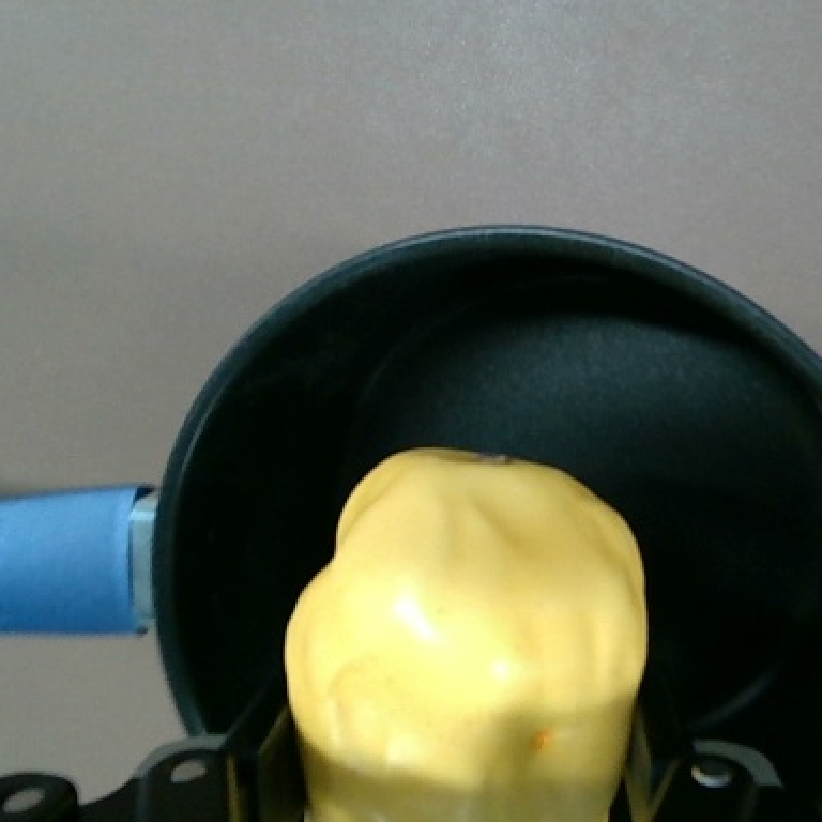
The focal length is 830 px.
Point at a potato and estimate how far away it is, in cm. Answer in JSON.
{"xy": [467, 673], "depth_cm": 12.1}
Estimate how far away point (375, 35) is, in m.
0.249
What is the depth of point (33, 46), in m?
0.272
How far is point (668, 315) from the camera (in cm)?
23.9
